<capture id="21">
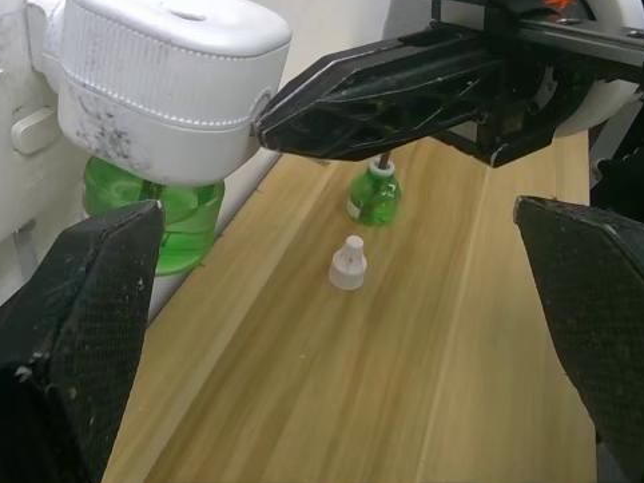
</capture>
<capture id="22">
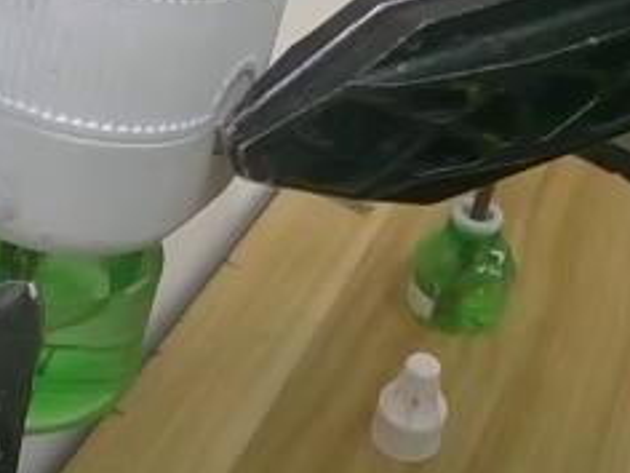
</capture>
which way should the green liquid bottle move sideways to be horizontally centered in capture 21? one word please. Right.
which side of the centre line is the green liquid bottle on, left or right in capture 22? Left.
